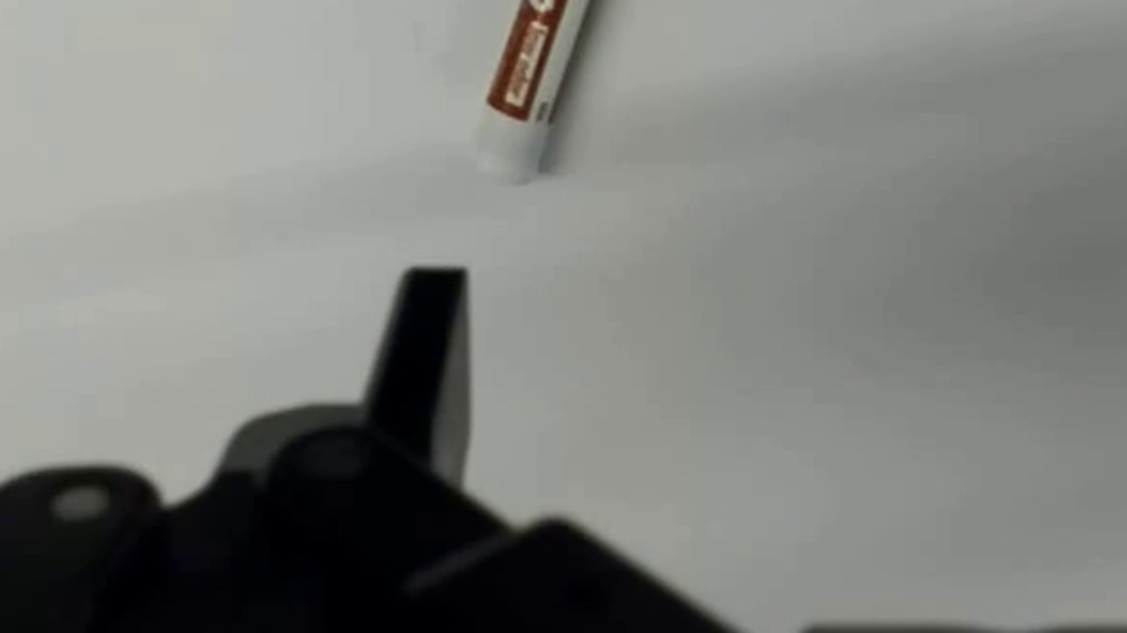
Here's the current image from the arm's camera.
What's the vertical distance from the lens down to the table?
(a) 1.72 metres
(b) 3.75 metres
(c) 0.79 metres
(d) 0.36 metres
d
